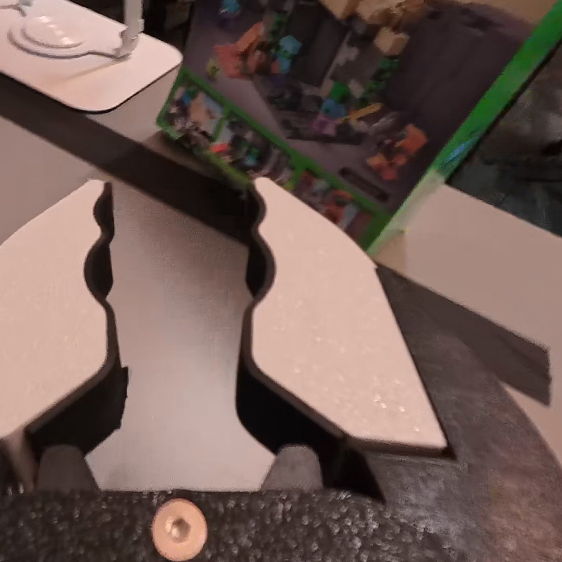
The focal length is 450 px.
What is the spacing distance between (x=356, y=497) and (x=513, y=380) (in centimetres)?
28.7

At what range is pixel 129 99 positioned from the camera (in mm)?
362

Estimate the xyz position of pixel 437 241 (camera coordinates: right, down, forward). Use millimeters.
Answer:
(114, -35, 380)

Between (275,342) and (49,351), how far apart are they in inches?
1.49

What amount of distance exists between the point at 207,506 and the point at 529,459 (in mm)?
44

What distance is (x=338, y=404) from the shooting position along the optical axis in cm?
7.4

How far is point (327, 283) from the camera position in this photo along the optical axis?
94 millimetres

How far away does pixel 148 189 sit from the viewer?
305mm

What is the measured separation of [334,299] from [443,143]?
0.604 ft

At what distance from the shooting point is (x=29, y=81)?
0.327 meters

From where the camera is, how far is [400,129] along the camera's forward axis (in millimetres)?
251

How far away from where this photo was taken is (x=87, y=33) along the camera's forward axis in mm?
397

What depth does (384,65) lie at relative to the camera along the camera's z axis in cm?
24.0

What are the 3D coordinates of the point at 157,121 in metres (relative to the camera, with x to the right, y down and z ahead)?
(-0.100, -0.129, 0.336)

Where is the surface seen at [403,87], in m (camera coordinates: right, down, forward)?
(0.061, -0.102, 0.240)

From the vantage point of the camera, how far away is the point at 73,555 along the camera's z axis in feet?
0.159
